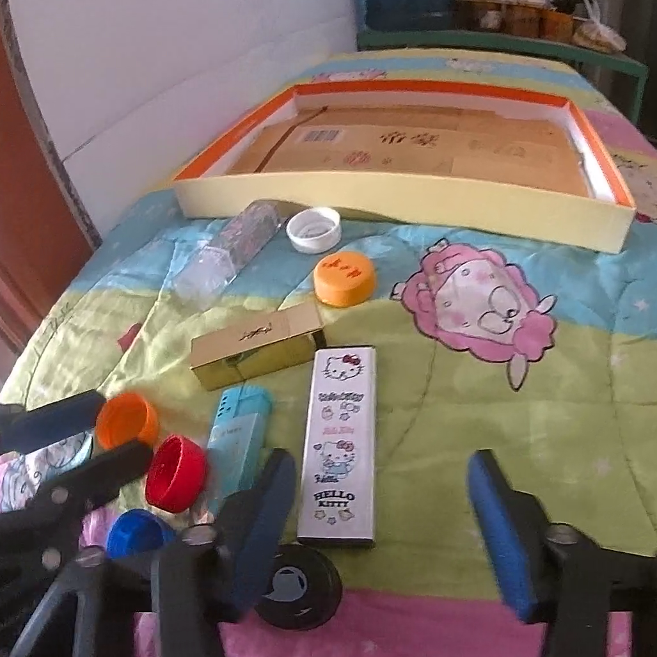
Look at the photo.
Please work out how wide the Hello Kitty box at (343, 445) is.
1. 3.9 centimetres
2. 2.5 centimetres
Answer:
2.
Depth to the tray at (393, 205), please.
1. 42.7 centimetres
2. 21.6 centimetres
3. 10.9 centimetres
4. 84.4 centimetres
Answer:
2.
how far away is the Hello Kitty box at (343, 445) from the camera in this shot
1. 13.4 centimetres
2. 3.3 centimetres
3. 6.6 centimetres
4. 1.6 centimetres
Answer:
1.
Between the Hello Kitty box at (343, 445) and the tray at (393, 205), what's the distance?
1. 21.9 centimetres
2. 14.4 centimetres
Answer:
2.
